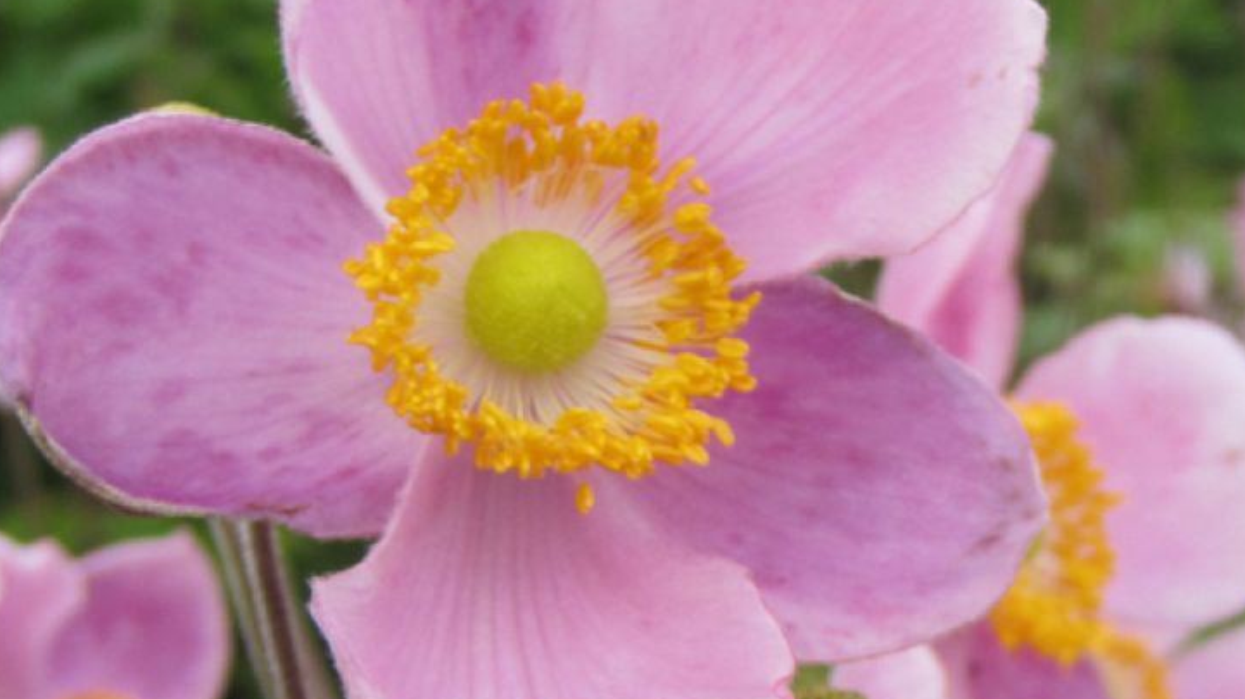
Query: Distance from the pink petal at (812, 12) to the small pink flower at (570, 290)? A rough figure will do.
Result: I get 0.02 m.
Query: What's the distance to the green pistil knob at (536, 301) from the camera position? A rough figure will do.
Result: The green pistil knob at (536, 301) sits about 0.16 m away.
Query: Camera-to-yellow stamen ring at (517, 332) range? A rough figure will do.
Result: 0.16 m or so.
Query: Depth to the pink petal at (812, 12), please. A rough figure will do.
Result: The pink petal at (812, 12) sits about 0.15 m away.
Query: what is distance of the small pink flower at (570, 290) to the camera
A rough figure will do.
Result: Roughly 0.16 m from the viewpoint.
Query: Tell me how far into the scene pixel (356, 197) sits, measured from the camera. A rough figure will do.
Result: Depth: 0.15 m.
